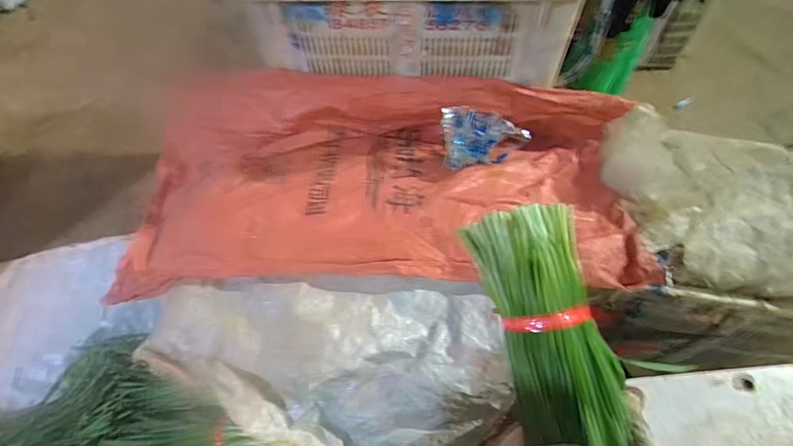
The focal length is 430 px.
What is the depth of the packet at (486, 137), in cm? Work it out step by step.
Edge pixels: (443, 137), (531, 137)
Real size ≈ 16.3 cm
Apparent size = 531 - 443 = 88 px
Depth = focal length · real size / apparent size = 430 · 16.3 / 88 = 79.6 cm
